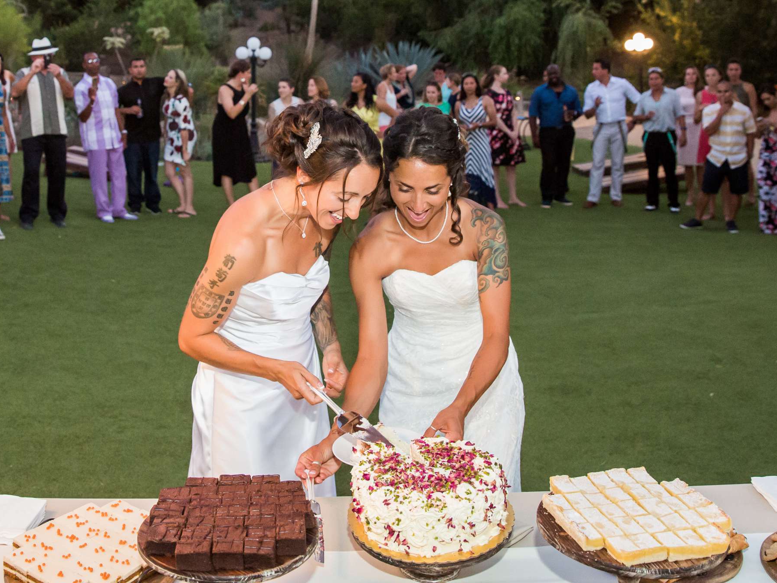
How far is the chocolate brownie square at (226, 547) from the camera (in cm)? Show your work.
Edges: (228, 525), (228, 569)
Actual size ~ 9.9 cm
Size in pixels = 569 - 525 = 44 px
Focal length ~ 920 px
Distance from the camera = focal length * actual size / size in pixels = 920 * 9.9 / 44 = 207.0 cm
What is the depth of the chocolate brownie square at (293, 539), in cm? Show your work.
Edges: (293, 519), (293, 555)
Actual size ~ 8.5 cm
Size in pixels = 555 - 519 = 36 px
Distance from the camera = focal length * actual size / size in pixels = 920 * 8.5 / 36 = 217.2 cm
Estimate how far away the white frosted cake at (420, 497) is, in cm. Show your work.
Edges: (350, 488), (508, 488)
Actual size ~ 37.7 cm
Size in pixels = 508 - 350 = 158 px
Distance from the camera = focal length * actual size / size in pixels = 920 * 37.7 / 158 = 219.5 cm
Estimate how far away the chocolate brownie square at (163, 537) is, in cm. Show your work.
Edges: (146, 538), (179, 538)
Actual size ~ 7.6 cm
Size in pixels = 179 - 146 = 33 px
Distance from the camera = focal length * actual size / size in pixels = 920 * 7.6 / 33 = 211.9 cm
